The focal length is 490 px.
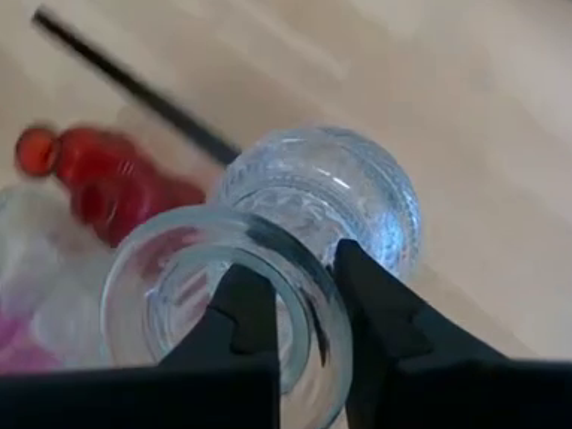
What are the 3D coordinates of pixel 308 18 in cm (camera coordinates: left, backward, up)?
(-2.0, -43.6, 17.7)

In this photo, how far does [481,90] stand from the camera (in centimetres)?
40.7

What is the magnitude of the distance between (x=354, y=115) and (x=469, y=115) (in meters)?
0.093

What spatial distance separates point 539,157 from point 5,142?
1.650 ft

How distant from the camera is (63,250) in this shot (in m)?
0.323

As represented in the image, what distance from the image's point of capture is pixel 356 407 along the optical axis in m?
0.086

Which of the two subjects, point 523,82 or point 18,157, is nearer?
point 18,157

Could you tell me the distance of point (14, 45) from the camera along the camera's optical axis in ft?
1.612

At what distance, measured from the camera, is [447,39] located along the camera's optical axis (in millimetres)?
415

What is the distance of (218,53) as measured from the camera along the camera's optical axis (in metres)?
0.450

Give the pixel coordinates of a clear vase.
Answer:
(284, 248)

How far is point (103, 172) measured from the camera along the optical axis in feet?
1.018

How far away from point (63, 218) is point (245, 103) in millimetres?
191

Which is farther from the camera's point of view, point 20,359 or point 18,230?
point 20,359

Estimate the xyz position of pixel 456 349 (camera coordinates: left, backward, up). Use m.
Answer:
(-0.022, -0.066, -0.018)

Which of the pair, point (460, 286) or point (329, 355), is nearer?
point (329, 355)

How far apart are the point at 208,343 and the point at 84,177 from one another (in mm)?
270

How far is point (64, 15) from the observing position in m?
0.481
